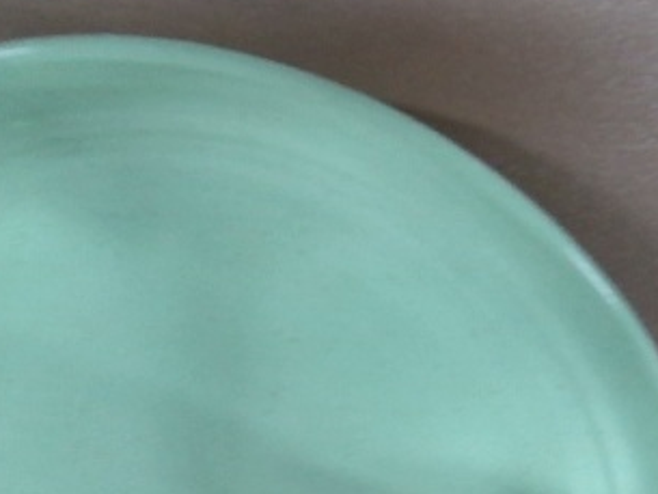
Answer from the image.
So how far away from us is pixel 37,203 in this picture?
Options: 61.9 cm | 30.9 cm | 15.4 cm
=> 15.4 cm
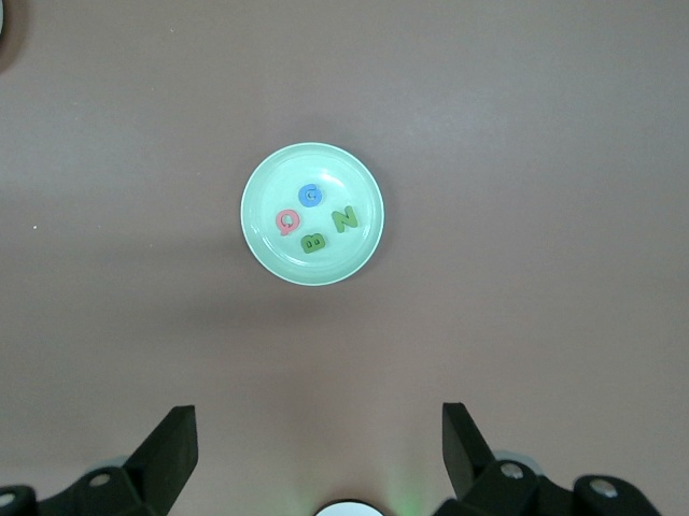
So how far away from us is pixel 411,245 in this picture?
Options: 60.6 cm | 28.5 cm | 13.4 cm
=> 60.6 cm
